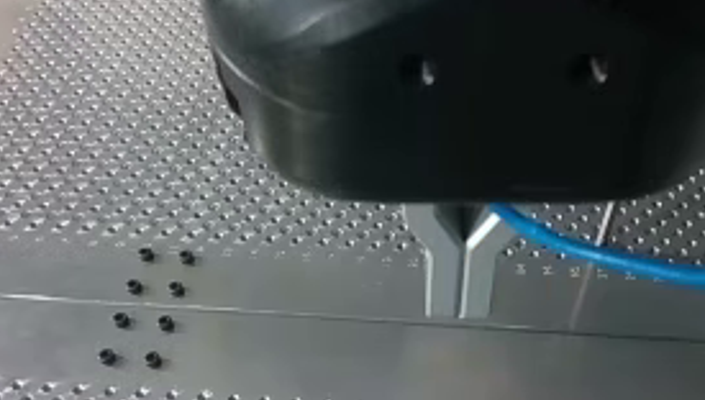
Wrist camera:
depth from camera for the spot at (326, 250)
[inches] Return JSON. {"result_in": 23.1}
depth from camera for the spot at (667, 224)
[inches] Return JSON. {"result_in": 23.4}
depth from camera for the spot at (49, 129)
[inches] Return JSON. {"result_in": 27.3}
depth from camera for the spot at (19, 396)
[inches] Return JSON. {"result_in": 19.9}
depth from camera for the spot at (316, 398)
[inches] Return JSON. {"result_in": 19.5}
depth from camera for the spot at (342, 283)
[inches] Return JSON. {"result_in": 22.2}
